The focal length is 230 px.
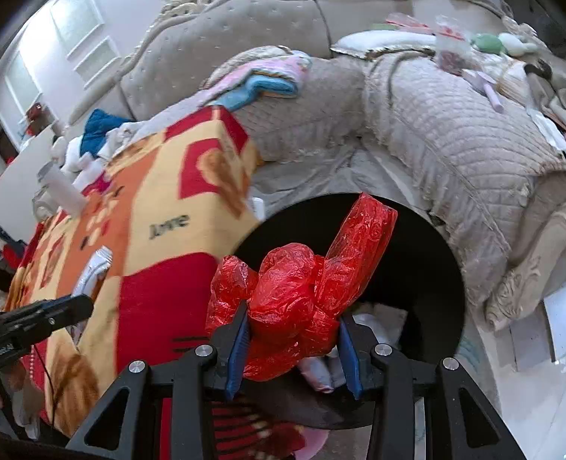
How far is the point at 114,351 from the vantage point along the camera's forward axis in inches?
5.87

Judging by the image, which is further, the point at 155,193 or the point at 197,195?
the point at 155,193

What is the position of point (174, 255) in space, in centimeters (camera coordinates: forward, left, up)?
(20.7, 10.6, -2.3)

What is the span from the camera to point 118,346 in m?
0.15

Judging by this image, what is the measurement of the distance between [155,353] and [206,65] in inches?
62.80

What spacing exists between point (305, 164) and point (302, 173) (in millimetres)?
69

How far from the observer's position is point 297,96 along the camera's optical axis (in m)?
0.88

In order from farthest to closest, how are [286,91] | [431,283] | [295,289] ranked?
[286,91] → [431,283] → [295,289]

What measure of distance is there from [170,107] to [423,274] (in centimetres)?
156.0

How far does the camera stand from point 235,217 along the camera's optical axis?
288 millimetres

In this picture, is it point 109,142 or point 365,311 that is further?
point 109,142

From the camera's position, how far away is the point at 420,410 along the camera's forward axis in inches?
14.48

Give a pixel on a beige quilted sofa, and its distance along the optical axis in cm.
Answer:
(436, 132), 51.2 cm

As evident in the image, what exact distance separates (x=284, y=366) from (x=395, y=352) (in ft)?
0.18

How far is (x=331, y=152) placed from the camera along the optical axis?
1.06m

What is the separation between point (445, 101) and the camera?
1.512 feet

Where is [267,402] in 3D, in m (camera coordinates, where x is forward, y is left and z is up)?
(0.127, 0.012, -0.118)

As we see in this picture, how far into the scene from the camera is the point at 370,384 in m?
0.06

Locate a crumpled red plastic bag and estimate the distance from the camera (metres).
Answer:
(298,293), 0.095 metres
